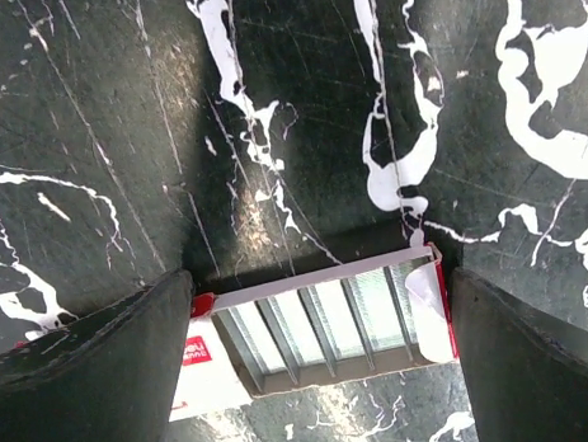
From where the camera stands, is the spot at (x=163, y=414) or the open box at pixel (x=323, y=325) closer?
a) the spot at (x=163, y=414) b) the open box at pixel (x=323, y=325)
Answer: a
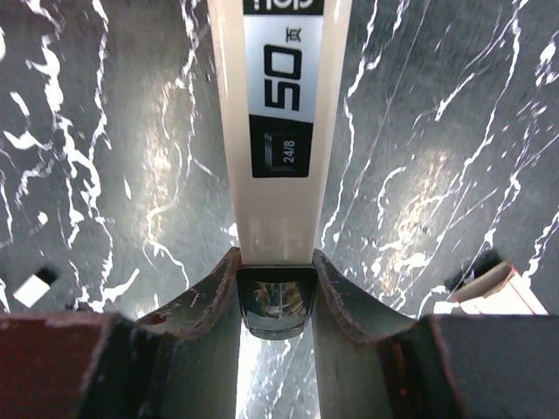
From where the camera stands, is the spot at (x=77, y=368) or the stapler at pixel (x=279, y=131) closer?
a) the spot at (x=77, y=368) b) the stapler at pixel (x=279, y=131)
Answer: a
